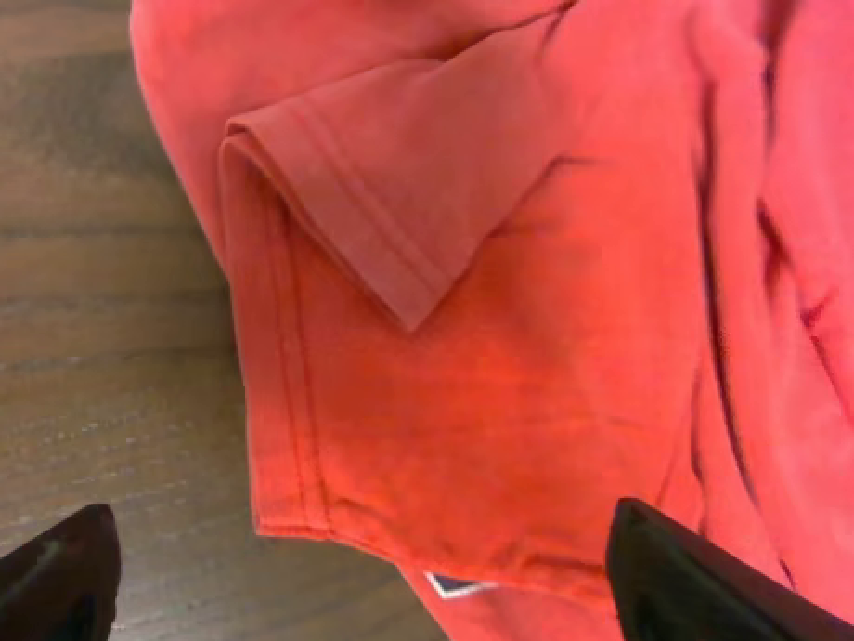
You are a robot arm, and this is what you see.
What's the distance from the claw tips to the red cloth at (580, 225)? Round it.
13 cm
